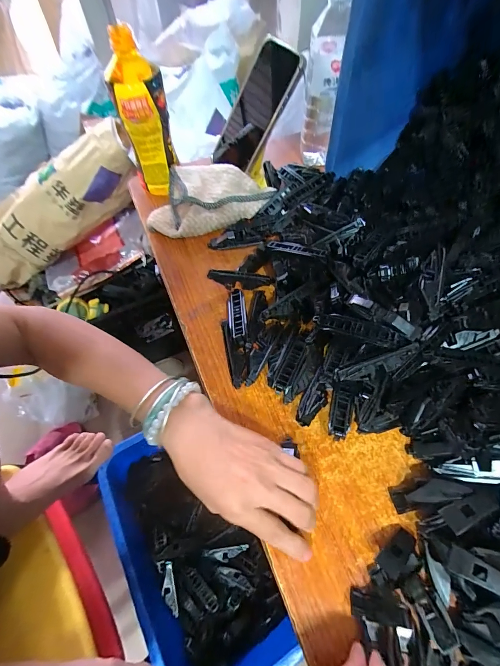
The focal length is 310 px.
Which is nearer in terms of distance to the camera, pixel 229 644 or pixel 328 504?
pixel 328 504

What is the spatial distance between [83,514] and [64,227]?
714mm

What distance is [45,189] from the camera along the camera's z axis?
68.9cm

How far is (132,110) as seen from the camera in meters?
0.400

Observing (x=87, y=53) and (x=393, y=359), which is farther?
(x=87, y=53)

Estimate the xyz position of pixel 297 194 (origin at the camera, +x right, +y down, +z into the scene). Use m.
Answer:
(0.067, -0.193, 0.437)

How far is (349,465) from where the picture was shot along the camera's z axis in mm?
292

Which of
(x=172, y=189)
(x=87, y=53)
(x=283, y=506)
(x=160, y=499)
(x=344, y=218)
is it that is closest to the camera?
(x=283, y=506)

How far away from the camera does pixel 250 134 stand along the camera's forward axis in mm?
537

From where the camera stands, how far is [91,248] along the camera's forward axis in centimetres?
89.5

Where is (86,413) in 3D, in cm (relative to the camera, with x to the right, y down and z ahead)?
(-48.1, 23.6, 92.5)

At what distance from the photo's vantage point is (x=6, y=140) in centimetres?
101.4

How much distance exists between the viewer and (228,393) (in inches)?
13.05

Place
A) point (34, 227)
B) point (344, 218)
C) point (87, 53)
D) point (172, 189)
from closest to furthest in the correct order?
point (344, 218) → point (172, 189) → point (34, 227) → point (87, 53)

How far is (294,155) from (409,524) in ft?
1.815

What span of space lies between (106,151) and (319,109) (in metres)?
0.435

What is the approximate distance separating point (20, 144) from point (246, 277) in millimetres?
1119

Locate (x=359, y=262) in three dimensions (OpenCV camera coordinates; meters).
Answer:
(0.121, -0.078, 0.347)

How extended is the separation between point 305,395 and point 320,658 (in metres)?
0.192

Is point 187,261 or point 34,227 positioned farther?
point 34,227

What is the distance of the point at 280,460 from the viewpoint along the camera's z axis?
0.249 m

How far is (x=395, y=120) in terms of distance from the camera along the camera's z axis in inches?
19.25

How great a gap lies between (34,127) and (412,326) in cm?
128.7
